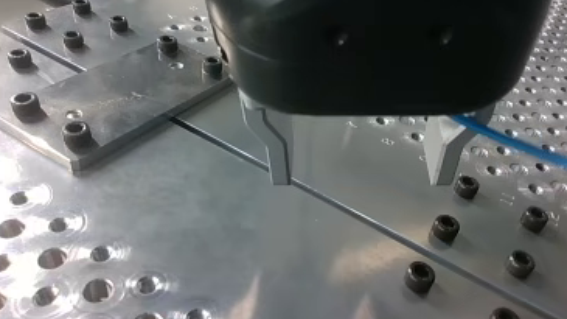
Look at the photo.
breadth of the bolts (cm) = 1.0
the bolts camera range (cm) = 19.1
